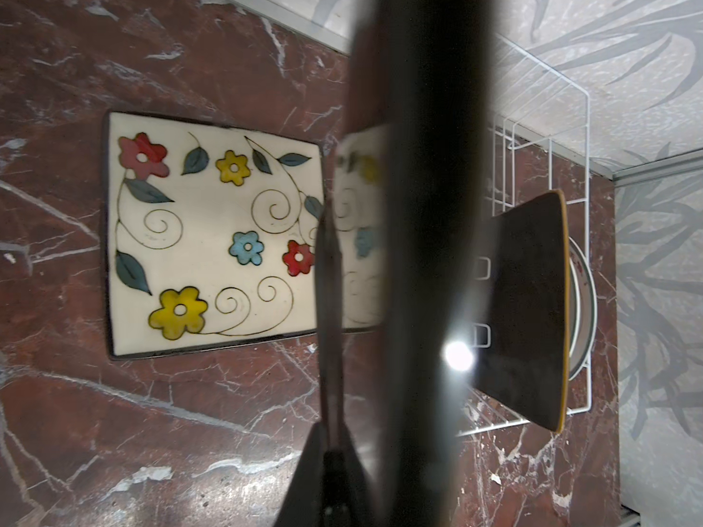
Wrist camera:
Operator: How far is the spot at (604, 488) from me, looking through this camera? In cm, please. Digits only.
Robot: 66.8
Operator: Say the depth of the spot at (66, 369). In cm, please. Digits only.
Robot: 28.4
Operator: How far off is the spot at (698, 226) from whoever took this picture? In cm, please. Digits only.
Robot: 67.6
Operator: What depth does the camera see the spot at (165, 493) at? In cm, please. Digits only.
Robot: 31.4
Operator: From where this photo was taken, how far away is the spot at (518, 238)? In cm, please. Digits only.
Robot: 34.0
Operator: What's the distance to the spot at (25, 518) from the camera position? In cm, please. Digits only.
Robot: 26.9
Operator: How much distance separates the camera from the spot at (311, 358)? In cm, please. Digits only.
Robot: 38.7
